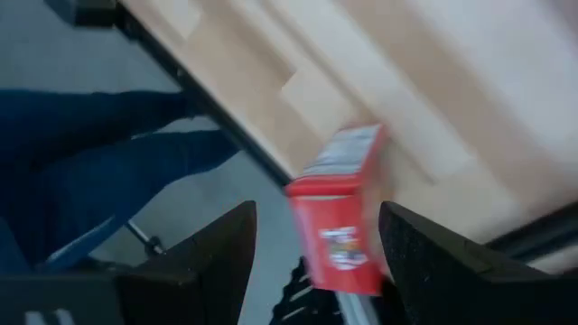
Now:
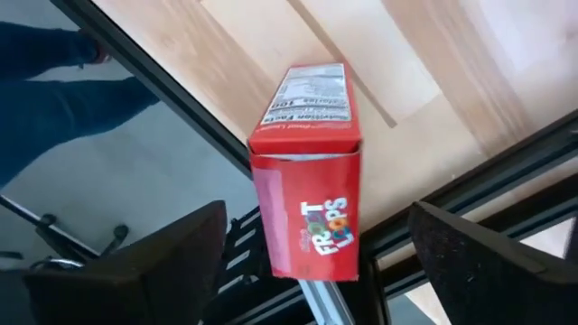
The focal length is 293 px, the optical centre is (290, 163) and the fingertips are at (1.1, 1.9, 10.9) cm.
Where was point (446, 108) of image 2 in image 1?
[484, 173]
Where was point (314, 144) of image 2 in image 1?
[328, 190]
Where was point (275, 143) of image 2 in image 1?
[304, 189]
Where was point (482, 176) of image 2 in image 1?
[518, 240]
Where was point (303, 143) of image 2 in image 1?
[321, 189]
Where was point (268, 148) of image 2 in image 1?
[299, 192]
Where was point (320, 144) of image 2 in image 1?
[331, 190]
